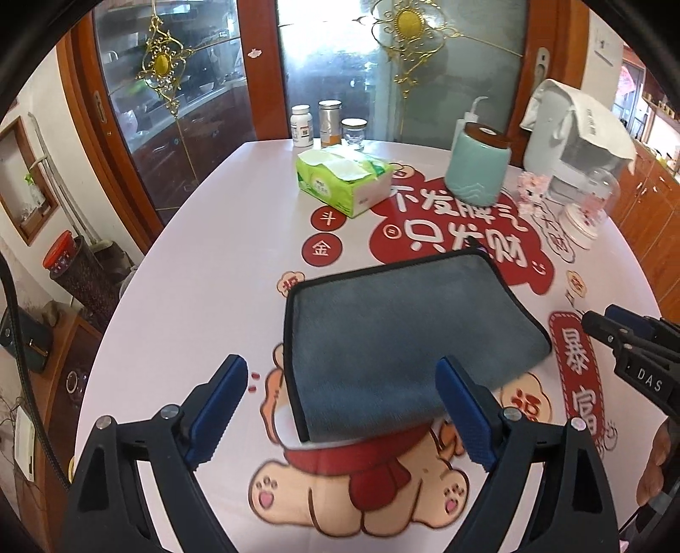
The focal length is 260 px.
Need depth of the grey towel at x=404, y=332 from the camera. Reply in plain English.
Depth: 0.272 m.

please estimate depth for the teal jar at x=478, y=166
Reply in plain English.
Approximately 0.360 m.

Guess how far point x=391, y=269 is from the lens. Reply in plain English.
Roughly 0.324 m from the viewpoint.

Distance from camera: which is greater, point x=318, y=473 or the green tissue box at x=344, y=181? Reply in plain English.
The farther one is the green tissue box at x=344, y=181.

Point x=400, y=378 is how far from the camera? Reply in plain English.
Around 0.239 m.

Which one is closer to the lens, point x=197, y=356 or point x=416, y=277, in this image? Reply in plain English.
Closer: point x=197, y=356

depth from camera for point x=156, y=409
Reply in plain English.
Maybe 0.223 m.

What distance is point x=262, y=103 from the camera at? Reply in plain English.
The depth is 0.535 m.

